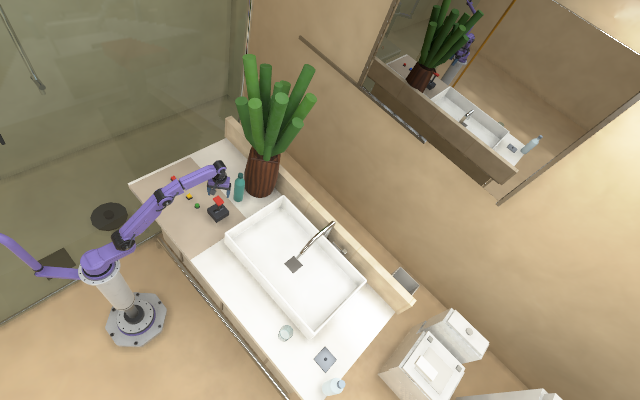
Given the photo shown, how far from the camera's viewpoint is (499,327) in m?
2.67

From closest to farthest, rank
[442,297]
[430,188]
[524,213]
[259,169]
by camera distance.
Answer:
[259,169] → [524,213] → [430,188] → [442,297]

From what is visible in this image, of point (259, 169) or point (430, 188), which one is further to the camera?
point (430, 188)

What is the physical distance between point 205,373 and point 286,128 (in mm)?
1767

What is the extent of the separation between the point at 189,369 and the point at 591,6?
9.679 ft

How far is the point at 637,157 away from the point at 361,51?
1.63 meters

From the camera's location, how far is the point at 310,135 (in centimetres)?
310.6

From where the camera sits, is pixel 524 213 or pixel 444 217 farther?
pixel 444 217

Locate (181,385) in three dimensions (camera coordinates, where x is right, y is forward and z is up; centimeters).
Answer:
(-91.3, 217.1, -122.3)

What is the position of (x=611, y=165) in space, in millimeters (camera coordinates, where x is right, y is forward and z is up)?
(1433, 1619, 170)

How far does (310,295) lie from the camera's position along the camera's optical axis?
72.38 inches

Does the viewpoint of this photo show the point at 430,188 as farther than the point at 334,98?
No

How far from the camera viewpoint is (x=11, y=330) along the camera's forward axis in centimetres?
209.6

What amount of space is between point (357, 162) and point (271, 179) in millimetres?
1085

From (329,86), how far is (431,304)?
6.904 ft

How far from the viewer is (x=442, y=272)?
2802 mm

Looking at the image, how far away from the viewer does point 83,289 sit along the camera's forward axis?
91.54 inches

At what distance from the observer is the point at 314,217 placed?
2.03 meters

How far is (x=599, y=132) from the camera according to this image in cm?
158.7

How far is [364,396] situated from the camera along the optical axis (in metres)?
2.42

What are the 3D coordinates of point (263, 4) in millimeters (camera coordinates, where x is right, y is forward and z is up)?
(-461, 2684, 1594)

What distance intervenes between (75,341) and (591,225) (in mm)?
3211

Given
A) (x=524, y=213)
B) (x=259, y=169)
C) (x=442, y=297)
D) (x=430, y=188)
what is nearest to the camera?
(x=259, y=169)
